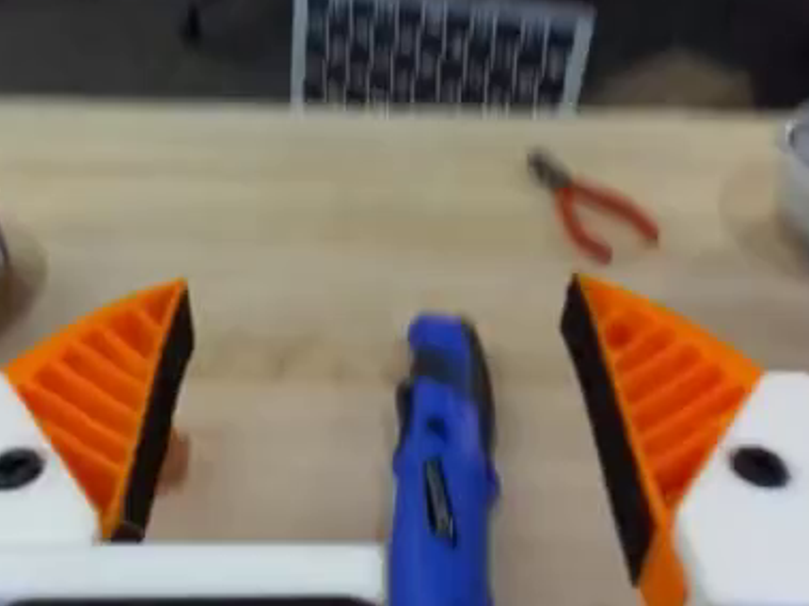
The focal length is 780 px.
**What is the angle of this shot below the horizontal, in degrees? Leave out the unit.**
47

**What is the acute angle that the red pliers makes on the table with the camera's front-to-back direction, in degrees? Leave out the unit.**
29

